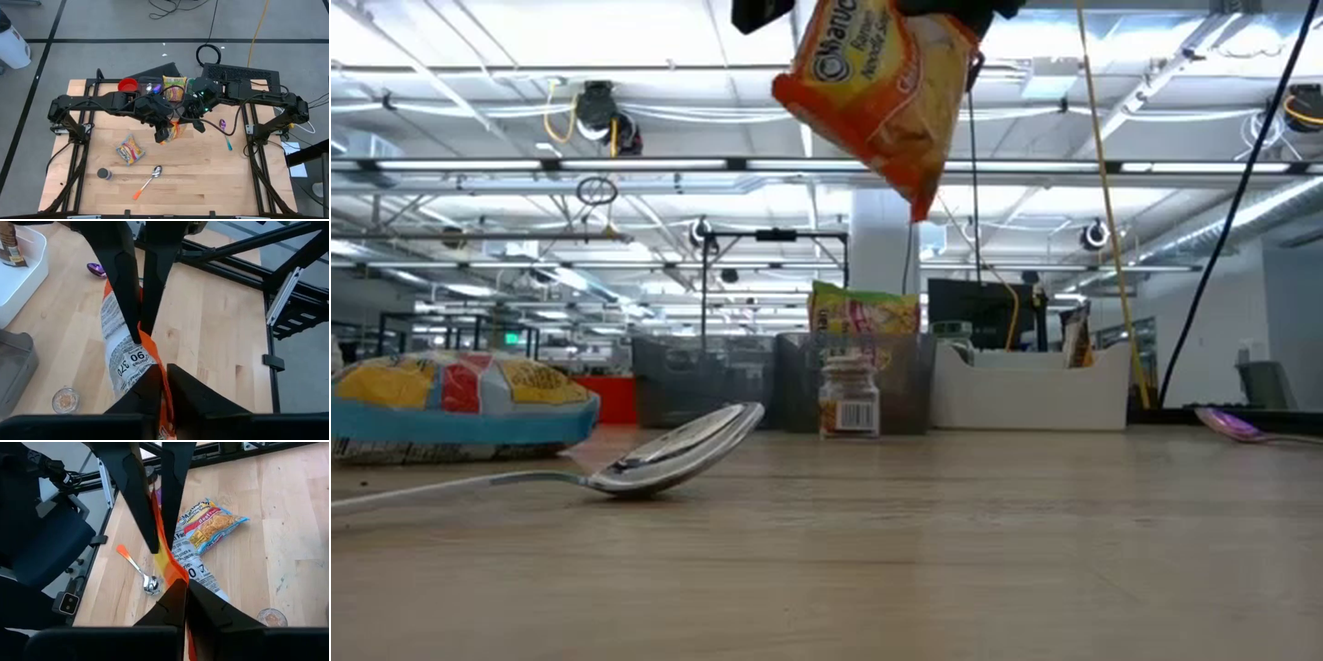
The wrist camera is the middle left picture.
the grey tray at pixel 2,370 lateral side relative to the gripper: left
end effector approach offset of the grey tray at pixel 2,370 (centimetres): 20.2
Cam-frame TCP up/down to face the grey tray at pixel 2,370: down
